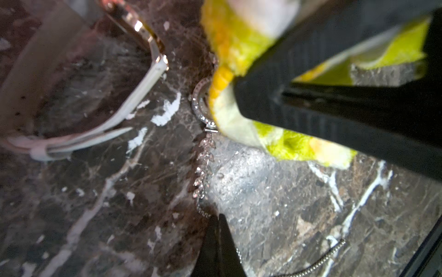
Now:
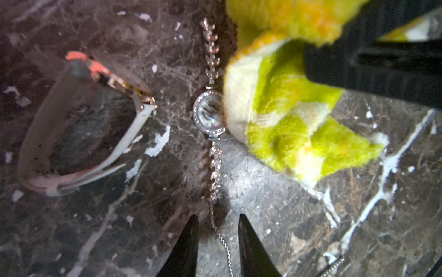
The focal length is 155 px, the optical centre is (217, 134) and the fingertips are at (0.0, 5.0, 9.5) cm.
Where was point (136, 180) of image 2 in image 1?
[139, 152]
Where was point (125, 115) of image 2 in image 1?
[130, 75]
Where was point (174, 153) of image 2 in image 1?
[184, 124]
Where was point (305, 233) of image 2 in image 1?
[311, 216]
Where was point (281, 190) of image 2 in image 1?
[291, 171]
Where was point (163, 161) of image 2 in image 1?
[172, 132]
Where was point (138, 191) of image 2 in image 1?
[141, 165]
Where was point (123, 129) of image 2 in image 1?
[127, 90]
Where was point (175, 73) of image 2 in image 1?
[189, 34]
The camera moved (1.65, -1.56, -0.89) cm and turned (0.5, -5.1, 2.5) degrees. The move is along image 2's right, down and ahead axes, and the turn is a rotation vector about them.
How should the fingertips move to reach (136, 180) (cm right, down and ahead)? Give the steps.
In image 1: (139, 152)
Lens distortion: small
Corrected for the turn = (139, 152) rotated by (-0.5, 5.1, -2.5) degrees = (156, 156)
Shift in y = 156 - 180 = -24 px
Pixels from centre = 156 - 134 = 22 px
Depth = (focal length * move down - pixels from centre * move ahead) / shift = (155 * (-1.56) - 22 * (-0.89)) / (-24) = (-241.8 - (-19.58)) / (-24) = -222.22 / (-24) = 9.3 cm
Right of the camera = (x - centre x) * depth / focal length = (136 - 217) * 9.3 / 155 = -4.9 cm
Down from the camera = (y - centre y) * depth / focal length = (180 - 134) * 9.3 / 155 = 2.8 cm
Offset = (right, down, depth) - fingertips = (-4.9, 2.8, 9.3) - (0.0, 5.0, 9.5) = (-4.9, -2.2, -0.2) cm
Between the fingers? no
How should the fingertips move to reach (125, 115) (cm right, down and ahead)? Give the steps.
In image 1: (130, 75)
Lens distortion: small
Corrected for the turn = (130, 75) rotated by (-0.5, 5.1, -2.5) degrees = (145, 82)
Shift in y = 82 - 115 = -33 px
Pixels from centre = 82 - 134 = -52 px
Depth = (focal length * move down - pixels from centre * move ahead) / shift = (155 * (-1.56) - (-52) * (-0.89)) / (-33) = (-241.8 - 46.28) / (-33) = -288.08 / (-33) = 8.7 cm
Right of the camera = (x - centre x) * depth / focal length = (125 - 217) * 8.7 / 155 = -5.2 cm
Down from the camera = (y - centre y) * depth / focal length = (115 - 134) * 8.7 / 155 = -1.1 cm
Offset = (right, down, depth) - fingertips = (-5.2, -1.1, 8.7) - (0.0, 5.0, 9.5) = (-5.2, -6.1, -0.8) cm
Between the fingers? no
